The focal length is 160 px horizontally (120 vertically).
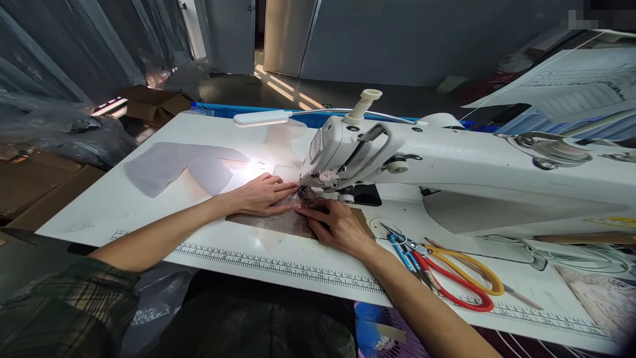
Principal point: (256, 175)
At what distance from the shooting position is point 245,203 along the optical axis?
280 mm

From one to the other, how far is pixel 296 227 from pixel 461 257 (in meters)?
0.281

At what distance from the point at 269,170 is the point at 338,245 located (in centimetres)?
24.1

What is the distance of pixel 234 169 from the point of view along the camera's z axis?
38.8 cm

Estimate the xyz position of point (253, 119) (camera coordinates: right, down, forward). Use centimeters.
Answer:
(-0.4, -10.7, 22.4)

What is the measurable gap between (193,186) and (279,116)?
264 mm

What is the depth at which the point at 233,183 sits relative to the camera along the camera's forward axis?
1.185 feet

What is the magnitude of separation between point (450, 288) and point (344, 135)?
37.1 centimetres

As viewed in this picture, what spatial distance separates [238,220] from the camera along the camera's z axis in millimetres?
303

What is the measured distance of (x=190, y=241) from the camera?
0.275 metres

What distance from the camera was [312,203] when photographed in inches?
12.23

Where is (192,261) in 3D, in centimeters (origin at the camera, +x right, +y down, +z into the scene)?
(-10.5, 18.6, 25.2)

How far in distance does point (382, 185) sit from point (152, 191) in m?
0.541

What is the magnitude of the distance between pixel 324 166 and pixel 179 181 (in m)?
0.316

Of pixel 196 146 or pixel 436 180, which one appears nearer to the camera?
pixel 436 180

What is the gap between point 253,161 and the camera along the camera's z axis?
0.409 m

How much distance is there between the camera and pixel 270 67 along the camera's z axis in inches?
131.35

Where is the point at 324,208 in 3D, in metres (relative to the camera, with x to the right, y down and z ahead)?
(0.134, 0.087, 0.307)

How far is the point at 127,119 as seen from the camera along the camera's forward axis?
1738mm
